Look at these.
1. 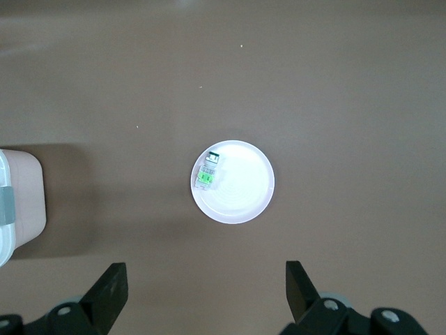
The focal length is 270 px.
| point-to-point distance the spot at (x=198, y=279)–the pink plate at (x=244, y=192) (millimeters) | 227 |
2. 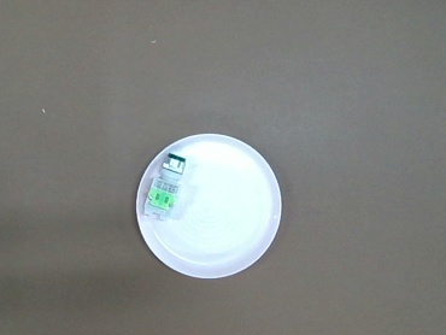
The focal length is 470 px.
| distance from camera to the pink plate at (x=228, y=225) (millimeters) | 607 |
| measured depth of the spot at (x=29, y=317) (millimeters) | 593 |
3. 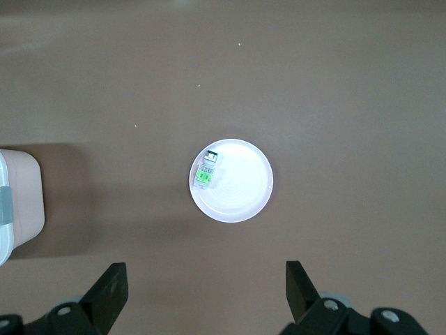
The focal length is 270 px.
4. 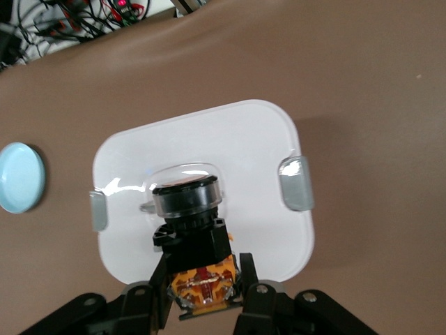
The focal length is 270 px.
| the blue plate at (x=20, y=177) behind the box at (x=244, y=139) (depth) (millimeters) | 350 |
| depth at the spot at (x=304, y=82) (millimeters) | 479 |
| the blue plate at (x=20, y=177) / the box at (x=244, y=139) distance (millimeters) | 663 |
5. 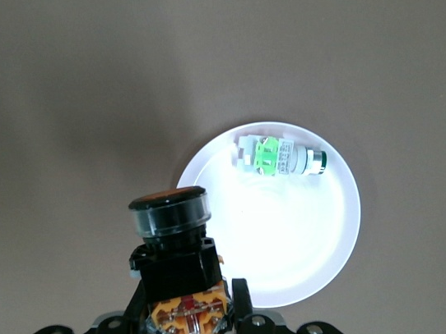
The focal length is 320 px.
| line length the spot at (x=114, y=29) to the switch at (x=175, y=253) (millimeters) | 256 |
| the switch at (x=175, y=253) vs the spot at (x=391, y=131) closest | switch at (x=175, y=253) |
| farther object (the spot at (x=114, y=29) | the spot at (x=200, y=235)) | spot at (x=114, y=29) |
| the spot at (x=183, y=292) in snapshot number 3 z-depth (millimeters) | 621 |
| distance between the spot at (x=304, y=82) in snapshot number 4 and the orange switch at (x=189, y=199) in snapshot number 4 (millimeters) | 421 |
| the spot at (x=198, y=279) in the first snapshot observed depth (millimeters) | 620 |
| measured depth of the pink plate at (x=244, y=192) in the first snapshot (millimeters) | 609 |
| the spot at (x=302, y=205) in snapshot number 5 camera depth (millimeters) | 324 |
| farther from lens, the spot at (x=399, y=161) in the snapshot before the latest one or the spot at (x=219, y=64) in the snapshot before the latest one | spot at (x=219, y=64) in the snapshot before the latest one |
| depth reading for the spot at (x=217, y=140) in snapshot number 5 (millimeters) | 302 |
